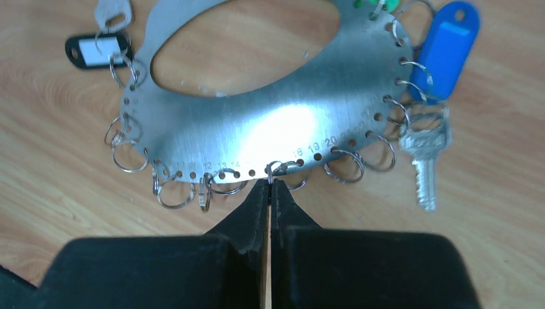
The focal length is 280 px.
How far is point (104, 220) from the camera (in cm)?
20.3
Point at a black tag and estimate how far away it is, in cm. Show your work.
Position in the image: (89, 58)
Opposite edges: (98, 37), (99, 68)
Span in pixels = √((99 - 98)² + (68 - 37)²) = 31 px
True span ≈ 1.9 cm
Depth = focal length · true span / span in pixels = 280 · 1.9 / 31 = 17.2 cm
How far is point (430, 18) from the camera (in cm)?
13.4
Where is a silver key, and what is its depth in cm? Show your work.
Position in the image: (425, 143)
Opposite edges: (421, 114), (435, 208)
Span in pixels = √((435 - 421)² + (208 - 114)²) = 95 px
True span ≈ 5.2 cm
Depth = focal length · true span / span in pixels = 280 · 5.2 / 95 = 15.3 cm
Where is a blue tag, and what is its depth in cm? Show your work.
Position in the image: (453, 32)
Opposite edges: (424, 43), (465, 60)
Span in pixels = √((465 - 424)² + (60 - 43)²) = 44 px
True span ≈ 2.1 cm
Depth = focal length · true span / span in pixels = 280 · 2.1 / 44 = 13.4 cm
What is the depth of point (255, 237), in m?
0.073
